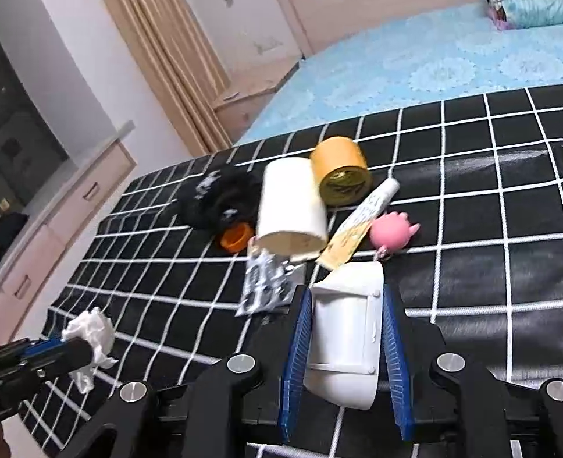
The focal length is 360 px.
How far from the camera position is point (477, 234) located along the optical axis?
21.2 cm

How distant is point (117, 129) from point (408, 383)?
1.792m

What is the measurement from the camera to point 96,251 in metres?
0.521

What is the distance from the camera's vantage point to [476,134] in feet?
0.889

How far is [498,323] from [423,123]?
21.9 cm

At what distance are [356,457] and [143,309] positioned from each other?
26.5cm

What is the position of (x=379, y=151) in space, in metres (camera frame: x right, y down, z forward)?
(0.091, -0.073, 0.322)

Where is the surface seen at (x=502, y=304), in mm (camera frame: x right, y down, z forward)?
(125, 46, 173)

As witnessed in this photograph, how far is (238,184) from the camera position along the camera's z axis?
1.092 ft

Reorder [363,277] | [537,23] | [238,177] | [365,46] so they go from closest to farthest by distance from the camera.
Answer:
[363,277] < [238,177] < [537,23] < [365,46]

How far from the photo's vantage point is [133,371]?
29.9 centimetres

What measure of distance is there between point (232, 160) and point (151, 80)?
4.941 ft

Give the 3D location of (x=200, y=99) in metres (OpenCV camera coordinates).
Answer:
(-0.460, -0.683, 1.810)

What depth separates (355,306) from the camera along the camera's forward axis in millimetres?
112

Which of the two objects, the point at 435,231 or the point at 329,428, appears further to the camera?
the point at 435,231

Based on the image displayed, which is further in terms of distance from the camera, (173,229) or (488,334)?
(173,229)

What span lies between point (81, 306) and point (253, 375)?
0.455 metres

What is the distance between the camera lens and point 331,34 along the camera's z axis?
168.3 cm

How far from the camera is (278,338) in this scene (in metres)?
0.092

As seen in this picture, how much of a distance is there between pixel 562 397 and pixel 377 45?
5.141ft

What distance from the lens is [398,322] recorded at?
0.093 metres

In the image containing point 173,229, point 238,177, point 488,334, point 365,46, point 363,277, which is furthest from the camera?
point 365,46
